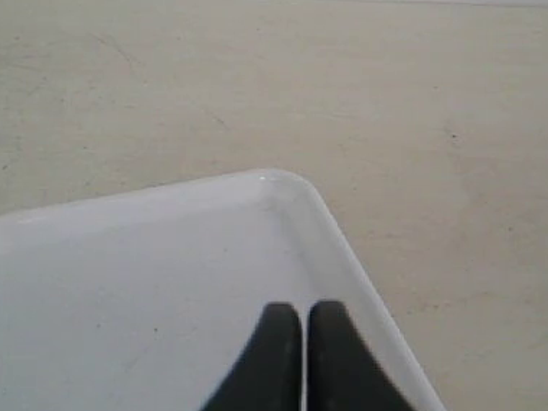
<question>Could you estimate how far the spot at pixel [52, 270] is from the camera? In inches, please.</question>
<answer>The depth is 14.8in.</answer>
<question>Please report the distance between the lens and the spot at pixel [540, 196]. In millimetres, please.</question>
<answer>Roughly 439mm.</answer>
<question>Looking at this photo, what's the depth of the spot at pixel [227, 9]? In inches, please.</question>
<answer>About 25.8in.</answer>
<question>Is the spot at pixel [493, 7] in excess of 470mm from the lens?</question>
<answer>yes</answer>
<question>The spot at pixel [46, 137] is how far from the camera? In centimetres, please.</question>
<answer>That's 47.8cm.</answer>
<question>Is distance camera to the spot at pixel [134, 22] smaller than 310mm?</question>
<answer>no</answer>
